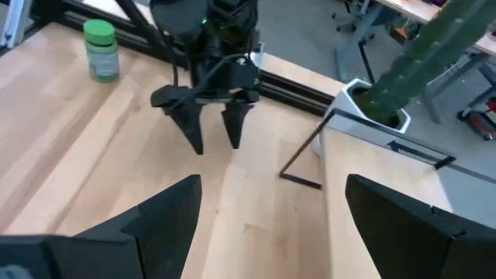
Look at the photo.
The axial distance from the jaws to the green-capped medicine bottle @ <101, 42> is 34.0 cm.
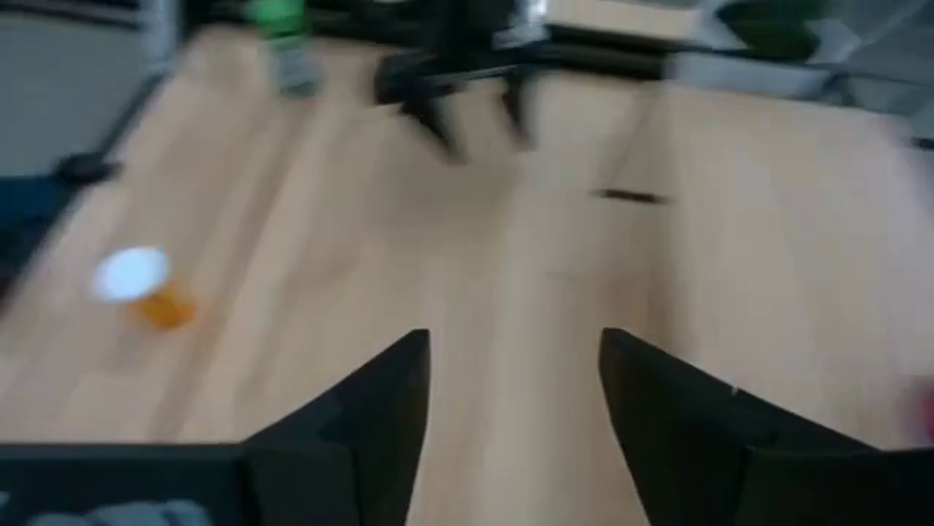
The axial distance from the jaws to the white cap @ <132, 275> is 23.0 cm.
